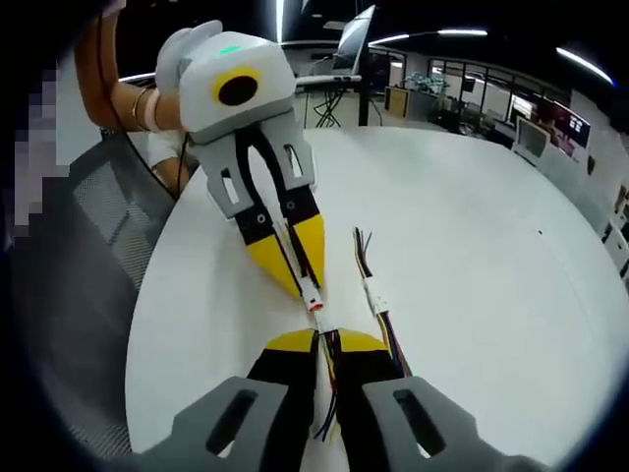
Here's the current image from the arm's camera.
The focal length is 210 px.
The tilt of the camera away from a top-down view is 46 deg.
